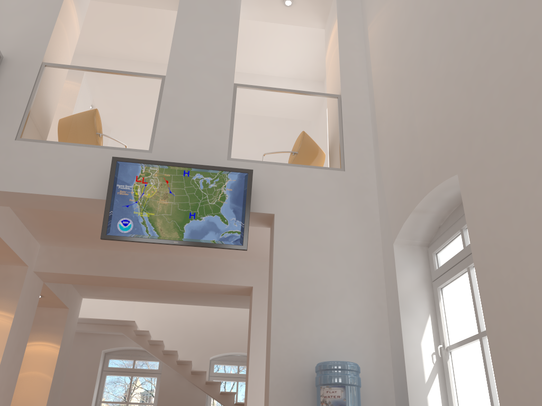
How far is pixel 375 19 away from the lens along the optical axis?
228 inches

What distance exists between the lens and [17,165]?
473cm

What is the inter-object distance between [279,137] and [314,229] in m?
1.20

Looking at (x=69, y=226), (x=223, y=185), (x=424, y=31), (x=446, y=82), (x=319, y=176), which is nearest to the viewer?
(x=446, y=82)

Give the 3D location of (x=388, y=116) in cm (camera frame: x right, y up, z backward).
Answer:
(124, 92, -498)

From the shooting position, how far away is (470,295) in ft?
14.3

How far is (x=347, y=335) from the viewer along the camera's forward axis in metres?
4.35

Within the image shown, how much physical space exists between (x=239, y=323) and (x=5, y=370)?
5.35 m

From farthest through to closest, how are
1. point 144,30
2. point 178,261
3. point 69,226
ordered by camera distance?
point 144,30 > point 178,261 > point 69,226

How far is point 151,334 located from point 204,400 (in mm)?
1816

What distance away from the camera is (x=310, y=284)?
4.54 metres

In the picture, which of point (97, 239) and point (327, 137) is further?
point (97, 239)

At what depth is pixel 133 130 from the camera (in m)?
5.12

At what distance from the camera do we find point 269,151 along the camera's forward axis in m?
5.22

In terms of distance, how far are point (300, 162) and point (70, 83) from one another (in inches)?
108

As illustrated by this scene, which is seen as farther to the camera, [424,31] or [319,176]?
[319,176]

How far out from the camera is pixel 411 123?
431cm

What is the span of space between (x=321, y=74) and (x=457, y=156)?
18.5 feet

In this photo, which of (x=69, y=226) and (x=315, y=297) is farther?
(x=69, y=226)

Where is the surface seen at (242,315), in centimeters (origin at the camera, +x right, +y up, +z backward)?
(-65, -257, -1074)

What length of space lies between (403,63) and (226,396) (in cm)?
730

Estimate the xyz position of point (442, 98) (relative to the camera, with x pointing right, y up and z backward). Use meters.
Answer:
(1.36, 0.83, -3.71)

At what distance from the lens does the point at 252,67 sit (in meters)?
8.54
